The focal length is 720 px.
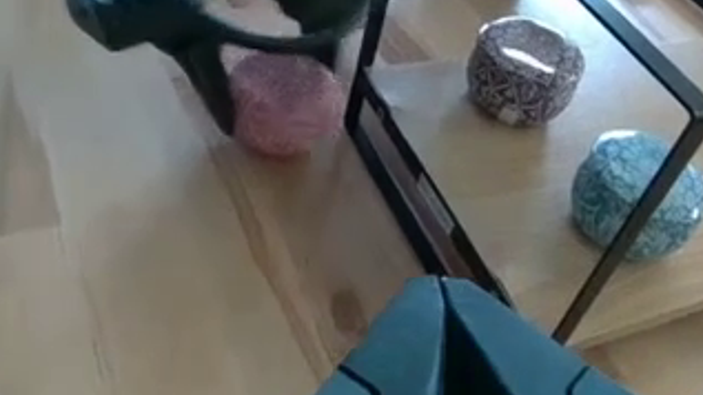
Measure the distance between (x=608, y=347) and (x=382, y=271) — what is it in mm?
124

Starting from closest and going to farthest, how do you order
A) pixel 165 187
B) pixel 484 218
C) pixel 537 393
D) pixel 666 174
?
pixel 537 393 < pixel 666 174 < pixel 484 218 < pixel 165 187

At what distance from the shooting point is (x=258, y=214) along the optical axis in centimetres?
38.8

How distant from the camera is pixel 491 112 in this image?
1.321 feet

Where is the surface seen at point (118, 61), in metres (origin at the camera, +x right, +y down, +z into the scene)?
(-0.144, -0.085, 0.447)

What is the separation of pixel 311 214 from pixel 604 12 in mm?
207

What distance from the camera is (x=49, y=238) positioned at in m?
0.350

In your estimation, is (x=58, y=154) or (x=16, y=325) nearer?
(x=16, y=325)

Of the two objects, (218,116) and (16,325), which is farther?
(218,116)

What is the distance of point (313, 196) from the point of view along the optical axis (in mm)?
405

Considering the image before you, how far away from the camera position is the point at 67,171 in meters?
0.381

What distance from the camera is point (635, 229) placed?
24.7 cm

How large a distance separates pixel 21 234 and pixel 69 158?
0.055m

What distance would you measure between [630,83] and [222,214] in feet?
0.904

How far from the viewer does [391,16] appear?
547mm

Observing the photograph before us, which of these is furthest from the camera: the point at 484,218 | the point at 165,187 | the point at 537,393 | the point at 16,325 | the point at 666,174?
the point at 165,187

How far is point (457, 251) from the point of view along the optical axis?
0.383 meters

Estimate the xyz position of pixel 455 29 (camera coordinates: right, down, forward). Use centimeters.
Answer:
(8.2, -13.2, 55.6)

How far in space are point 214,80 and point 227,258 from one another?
95mm

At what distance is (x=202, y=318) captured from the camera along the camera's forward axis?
337 mm

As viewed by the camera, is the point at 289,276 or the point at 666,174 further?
the point at 289,276

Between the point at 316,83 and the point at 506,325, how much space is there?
1.123 ft

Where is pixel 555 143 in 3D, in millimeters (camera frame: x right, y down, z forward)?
(117, -31, 402)
